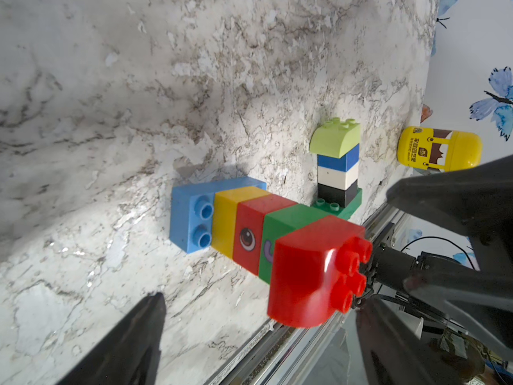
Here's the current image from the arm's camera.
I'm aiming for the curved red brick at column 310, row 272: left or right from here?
I'd say right.
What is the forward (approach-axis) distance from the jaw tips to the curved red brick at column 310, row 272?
10 millimeters along the approach axis.
